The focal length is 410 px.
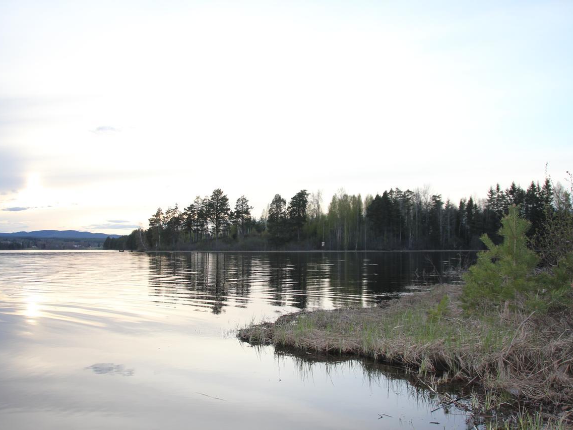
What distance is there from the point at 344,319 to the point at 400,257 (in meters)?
58.2

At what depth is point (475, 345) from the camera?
8185 millimetres

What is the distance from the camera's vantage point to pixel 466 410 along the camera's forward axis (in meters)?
6.54

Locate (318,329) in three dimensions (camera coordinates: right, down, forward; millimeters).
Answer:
(894, 3201, 11501)

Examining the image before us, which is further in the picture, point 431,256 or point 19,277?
point 431,256

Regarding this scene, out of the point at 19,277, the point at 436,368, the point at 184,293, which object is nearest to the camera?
the point at 436,368

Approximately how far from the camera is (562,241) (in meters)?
8.44

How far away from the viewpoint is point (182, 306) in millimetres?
17647

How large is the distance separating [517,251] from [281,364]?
21.3 ft

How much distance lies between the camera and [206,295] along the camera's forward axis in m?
21.5

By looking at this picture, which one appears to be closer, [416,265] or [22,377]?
[22,377]

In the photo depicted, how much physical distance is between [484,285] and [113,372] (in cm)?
930

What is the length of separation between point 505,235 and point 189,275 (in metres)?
26.2

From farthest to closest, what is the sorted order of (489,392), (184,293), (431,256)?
(431,256) > (184,293) > (489,392)

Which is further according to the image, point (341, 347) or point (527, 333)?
point (341, 347)

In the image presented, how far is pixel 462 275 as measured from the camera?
12.3 meters

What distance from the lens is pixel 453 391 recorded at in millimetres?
7314

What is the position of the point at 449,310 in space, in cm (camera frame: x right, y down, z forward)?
(474, 279, 1213)

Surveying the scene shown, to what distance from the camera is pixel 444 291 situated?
66.0 feet

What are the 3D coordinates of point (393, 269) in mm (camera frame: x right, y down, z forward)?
(10343, 5334, 40228)

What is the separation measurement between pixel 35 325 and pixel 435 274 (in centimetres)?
3035

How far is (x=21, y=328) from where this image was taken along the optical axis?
12671mm

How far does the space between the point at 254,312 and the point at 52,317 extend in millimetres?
7333
